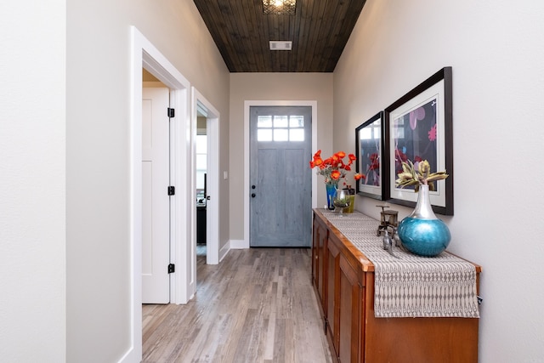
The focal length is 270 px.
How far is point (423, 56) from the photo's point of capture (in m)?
1.50

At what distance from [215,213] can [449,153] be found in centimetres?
297

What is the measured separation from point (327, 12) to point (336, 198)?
1.90 meters

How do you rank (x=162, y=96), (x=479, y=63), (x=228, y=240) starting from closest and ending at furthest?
(x=479, y=63), (x=162, y=96), (x=228, y=240)

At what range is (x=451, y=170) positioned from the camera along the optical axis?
1.22 meters

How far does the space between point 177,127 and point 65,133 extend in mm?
1443

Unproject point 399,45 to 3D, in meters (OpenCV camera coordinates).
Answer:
(0.85, -0.91, 1.83)

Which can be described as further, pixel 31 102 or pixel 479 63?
pixel 479 63

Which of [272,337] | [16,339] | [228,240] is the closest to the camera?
[16,339]

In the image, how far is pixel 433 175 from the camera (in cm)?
110

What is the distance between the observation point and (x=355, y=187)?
2.92 metres

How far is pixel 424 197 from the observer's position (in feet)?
3.66

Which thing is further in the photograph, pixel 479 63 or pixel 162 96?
pixel 162 96

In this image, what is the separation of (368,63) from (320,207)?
2.40 m

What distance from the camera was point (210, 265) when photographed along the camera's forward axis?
3637mm

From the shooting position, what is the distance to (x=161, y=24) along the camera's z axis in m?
2.00

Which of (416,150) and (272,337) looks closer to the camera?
(416,150)

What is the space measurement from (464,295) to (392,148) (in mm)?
1136

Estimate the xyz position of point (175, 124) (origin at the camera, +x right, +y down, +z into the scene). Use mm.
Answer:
(-871, -514, 2480)

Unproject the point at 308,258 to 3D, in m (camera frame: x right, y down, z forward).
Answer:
(0.53, 1.10, 3.96)

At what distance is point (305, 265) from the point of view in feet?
11.9

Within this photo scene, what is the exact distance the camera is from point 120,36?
4.91 feet

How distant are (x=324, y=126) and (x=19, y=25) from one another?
156 inches
